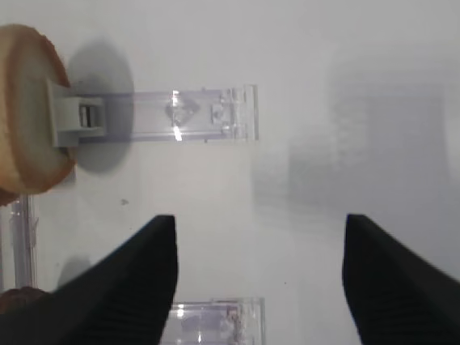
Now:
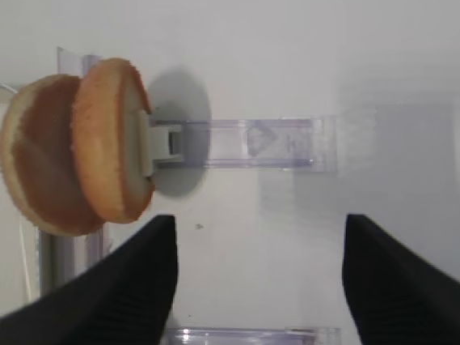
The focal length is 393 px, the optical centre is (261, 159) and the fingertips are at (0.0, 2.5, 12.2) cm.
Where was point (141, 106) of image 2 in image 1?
[52, 77]
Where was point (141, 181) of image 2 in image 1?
[52, 153]
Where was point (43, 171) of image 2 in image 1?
out of view
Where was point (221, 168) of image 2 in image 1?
[145, 142]
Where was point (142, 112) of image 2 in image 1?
[47, 80]
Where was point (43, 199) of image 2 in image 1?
out of view
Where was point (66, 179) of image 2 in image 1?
out of view
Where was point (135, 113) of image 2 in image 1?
[42, 82]
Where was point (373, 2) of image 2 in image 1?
out of view
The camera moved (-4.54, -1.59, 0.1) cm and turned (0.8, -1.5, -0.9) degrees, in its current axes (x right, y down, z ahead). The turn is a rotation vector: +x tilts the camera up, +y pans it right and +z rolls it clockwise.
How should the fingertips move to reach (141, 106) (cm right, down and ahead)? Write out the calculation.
In image 1: (52, 77)
Lens distortion: small
Corrected for the turn = (52, 77) rotated by (-0.8, 1.5, 0.9) degrees = (67, 81)
Disparity in x = 67 - 141 = -74 px
Pixels from centre = 67 - 261 = -194 px
Depth = (focal length · move right - pixels from centre · move ahead) / disparity = (393 · (-4.54) - (-194) · 0.1) / (-74) = (-1784.22 - (-19.4)) / (-74) = -1764.82 / (-74) = 23.8 cm
Right of the camera = (x - centre x) · depth / focal length = (141 - 261) · 23.8 / 393 = -7.3 cm
Down from the camera = (y - centre y) · depth / focal length = (106 - 159) · 23.8 / 393 = -3.2 cm
Offset = (right, down, depth) - fingertips = (-7.3, -3.2, 23.8) - (0.0, 2.5, 12.2) = (-7.3, -5.7, 11.6) cm
Between the fingers? no
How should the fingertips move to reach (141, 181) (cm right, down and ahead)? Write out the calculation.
In image 1: (52, 153)
Lens distortion: small
Corrected for the turn = (52, 153) rotated by (-0.8, 1.5, 0.9) degrees = (65, 155)
Disparity in x = 65 - 141 = -76 px
Pixels from centre = 65 - 261 = -196 px
Depth = (focal length · move right - pixels from centre · move ahead) / disparity = (393 · (-4.54) - (-196) · 0.1) / (-76) = (-1784.22 - (-19.6)) / (-76) = -1764.62 / (-76) = 23.2 cm
Right of the camera = (x - centre x) · depth / focal length = (141 - 261) · 23.2 / 393 = -7.1 cm
Down from the camera = (y - centre y) · depth / focal length = (181 - 159) · 23.2 / 393 = 1.3 cm
Offset = (right, down, depth) - fingertips = (-7.1, 1.3, 23.2) - (0.0, 2.5, 12.2) = (-7.1, -1.2, 11.0) cm
Between the fingers? no
